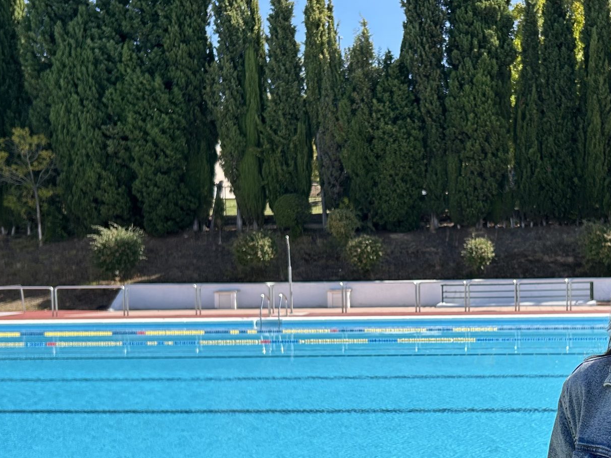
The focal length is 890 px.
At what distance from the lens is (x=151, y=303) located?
2367 centimetres

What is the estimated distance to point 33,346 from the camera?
1628 centimetres

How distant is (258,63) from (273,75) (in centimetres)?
62

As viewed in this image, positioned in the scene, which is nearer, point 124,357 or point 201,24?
point 124,357

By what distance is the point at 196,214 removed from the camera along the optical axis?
30450mm

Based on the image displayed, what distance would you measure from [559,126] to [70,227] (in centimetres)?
1619

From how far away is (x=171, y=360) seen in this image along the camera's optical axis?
13916mm

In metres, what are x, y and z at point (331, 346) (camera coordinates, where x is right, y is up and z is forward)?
(0.43, -1.98, 14.89)

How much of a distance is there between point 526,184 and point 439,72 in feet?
14.7

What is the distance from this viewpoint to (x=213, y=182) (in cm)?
3069

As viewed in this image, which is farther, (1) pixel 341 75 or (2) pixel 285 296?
(1) pixel 341 75

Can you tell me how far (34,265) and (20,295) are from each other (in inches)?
109

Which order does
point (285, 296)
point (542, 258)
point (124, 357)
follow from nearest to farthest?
point (124, 357)
point (285, 296)
point (542, 258)

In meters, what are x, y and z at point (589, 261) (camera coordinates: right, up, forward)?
(7.82, -0.84, 23.80)

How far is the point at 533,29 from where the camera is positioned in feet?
91.9

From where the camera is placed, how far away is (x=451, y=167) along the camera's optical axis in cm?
2786

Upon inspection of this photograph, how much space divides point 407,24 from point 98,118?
1014 centimetres

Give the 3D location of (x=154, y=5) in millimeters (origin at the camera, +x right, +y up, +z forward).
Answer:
(-4662, 7000, 30084)

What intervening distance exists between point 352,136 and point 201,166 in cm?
520

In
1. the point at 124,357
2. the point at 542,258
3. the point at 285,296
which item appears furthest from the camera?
the point at 542,258

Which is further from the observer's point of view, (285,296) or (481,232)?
(481,232)

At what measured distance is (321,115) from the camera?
29.2 meters

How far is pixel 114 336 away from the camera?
1743cm
